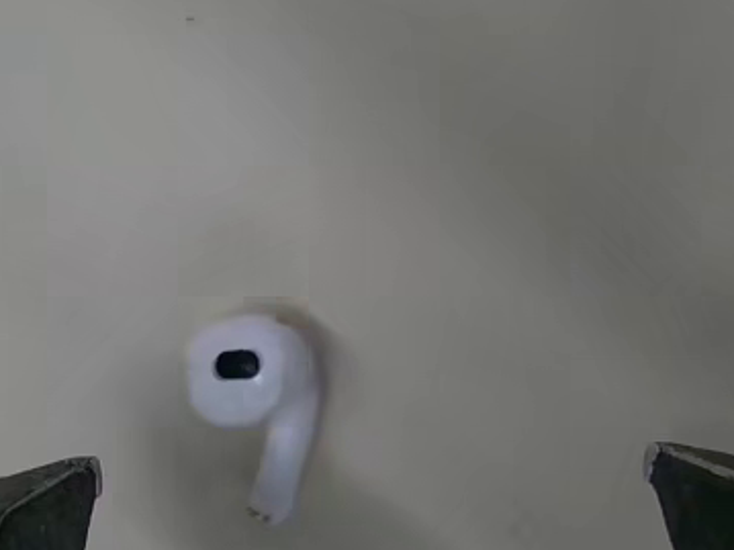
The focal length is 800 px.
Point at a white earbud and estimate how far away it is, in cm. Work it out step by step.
Location: (252, 373)
Opposite edges: (222, 321), (302, 471)
Span in pixels = √((302 − 222)² + (471 − 321)²) = 170 px
Actual span ≈ 2.7 cm
Distance = focal length × actual span ÷ span in pixels = 800 × 2.7 ÷ 170 = 12.7 cm
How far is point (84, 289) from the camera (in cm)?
12.0
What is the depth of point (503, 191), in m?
0.115
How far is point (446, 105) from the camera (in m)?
0.111
